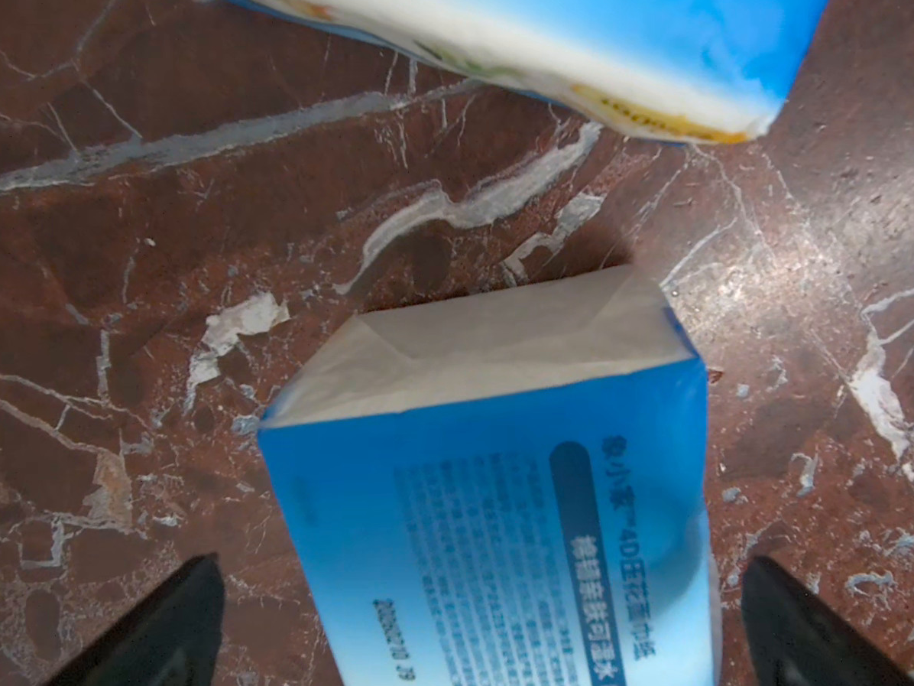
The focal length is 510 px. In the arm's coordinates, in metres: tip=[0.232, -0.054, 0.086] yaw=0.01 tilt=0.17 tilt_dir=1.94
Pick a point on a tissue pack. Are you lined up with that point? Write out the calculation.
Tissue pack: pixel (494, 512)
Where the gripper would land: (490, 556)
Gap right in the picture ≈ 0.001 m
Gap up in the picture ≈ 0.010 m
Picture right, in the arm's axes = (cos(yaw), sin(yaw)) = (cos(0.01), sin(0.01)) = (1.000, 0.010)
Picture up, in the arm's axes = (-sin(yaw), cos(yaw)) = (-0.010, 1.000)
Move = gap right * picture right + gap up * picture up = 0.001 * (1.000, 0.010) + 0.010 * (-0.010, 1.000) = (0.001, 0.010) m
Goal = tip + move = (0.232, -0.054) + (0.001, 0.010) = (0.233, -0.044) m
Length of the move = sqrt(0.001^2 + 0.010^2) = 0.010 m
Lined up (within 0.02 m)? 0.010 < 0.02, so yes
